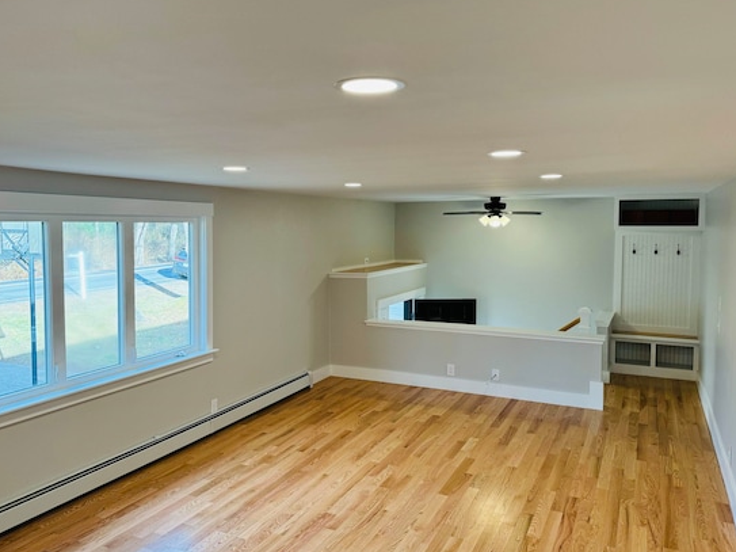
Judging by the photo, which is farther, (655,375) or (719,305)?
(655,375)

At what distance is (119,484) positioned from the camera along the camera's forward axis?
3929mm

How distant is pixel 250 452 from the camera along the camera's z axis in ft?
15.0

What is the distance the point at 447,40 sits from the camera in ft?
3.25

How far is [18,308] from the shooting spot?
3.42 m

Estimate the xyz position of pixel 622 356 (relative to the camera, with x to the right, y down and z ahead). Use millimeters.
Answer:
(3132, 981, 7148)

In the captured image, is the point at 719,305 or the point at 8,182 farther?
the point at 719,305

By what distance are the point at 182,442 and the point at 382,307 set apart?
3257 mm

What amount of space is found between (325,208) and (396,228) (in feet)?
7.43

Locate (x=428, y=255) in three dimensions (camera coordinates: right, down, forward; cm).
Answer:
(90, -31, 847)

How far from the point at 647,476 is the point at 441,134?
339cm

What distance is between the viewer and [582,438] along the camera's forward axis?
4900 mm

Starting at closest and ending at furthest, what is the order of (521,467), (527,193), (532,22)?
(532,22), (521,467), (527,193)

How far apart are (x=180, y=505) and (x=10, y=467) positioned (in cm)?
104

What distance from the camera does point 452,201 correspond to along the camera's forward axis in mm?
8108

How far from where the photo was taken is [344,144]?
2251 millimetres

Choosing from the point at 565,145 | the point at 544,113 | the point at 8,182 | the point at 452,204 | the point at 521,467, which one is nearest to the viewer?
the point at 544,113

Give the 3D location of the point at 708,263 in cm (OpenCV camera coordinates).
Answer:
(347, -13, 595)

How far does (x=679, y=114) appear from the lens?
1691 mm

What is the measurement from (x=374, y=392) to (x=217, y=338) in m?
1.99

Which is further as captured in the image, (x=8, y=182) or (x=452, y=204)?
(x=452, y=204)

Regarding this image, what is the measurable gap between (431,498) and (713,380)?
294 centimetres

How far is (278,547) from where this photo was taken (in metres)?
3.24
